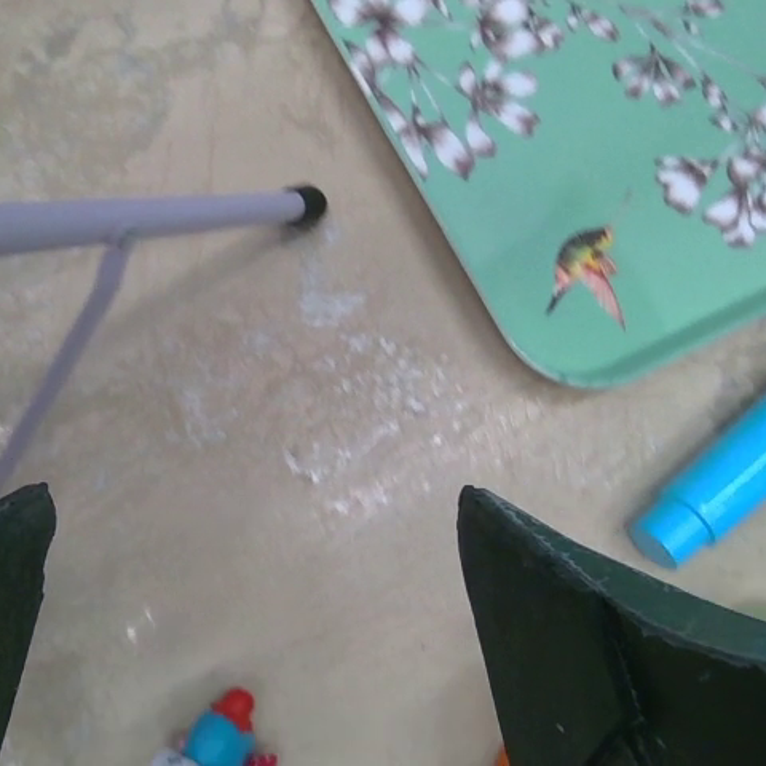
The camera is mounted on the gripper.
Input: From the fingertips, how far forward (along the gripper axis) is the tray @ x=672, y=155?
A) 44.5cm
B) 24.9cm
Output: B)
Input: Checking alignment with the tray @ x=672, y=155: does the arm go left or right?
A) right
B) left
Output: A)
